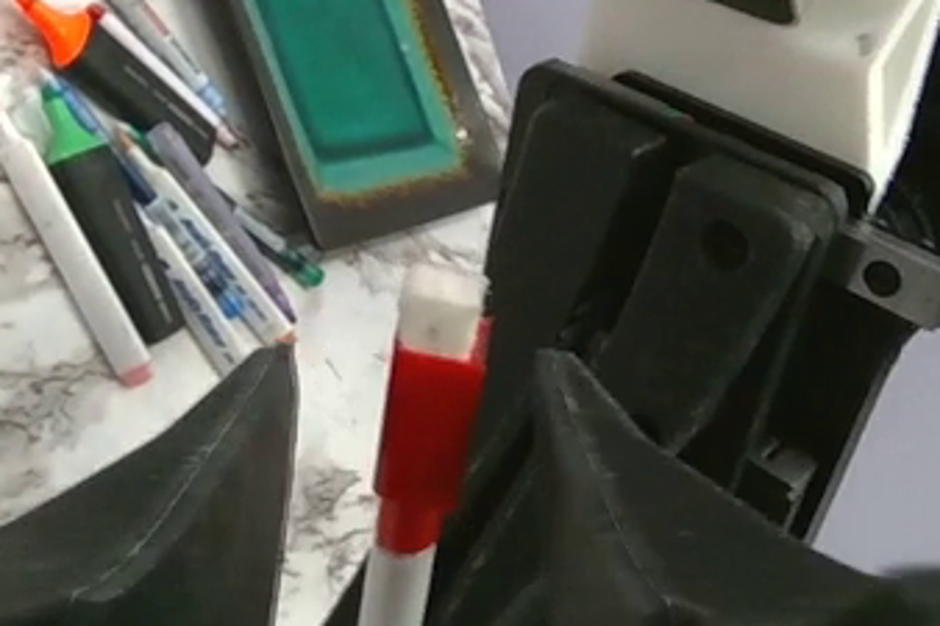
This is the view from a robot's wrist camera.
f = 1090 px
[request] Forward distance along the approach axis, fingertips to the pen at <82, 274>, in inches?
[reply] 5.9 inches
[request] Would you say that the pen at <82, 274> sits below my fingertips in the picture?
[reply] no
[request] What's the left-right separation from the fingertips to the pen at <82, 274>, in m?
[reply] 0.125 meters to the left
